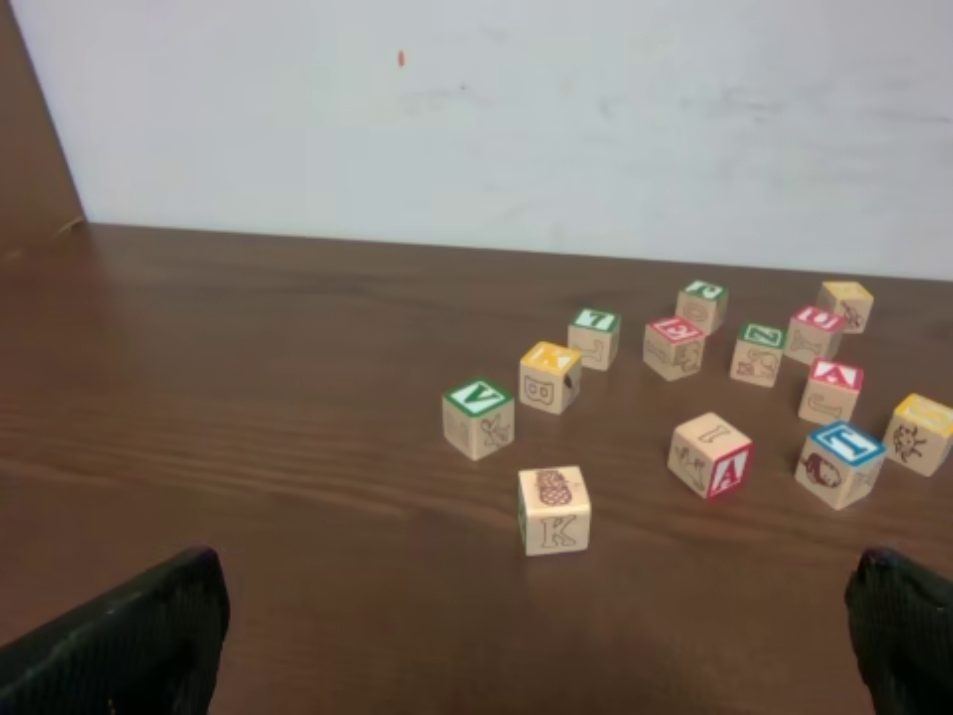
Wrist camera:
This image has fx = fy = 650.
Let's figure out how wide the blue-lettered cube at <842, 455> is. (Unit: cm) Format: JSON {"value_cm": 4.0}
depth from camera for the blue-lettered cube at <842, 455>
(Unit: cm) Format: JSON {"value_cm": 32.9}
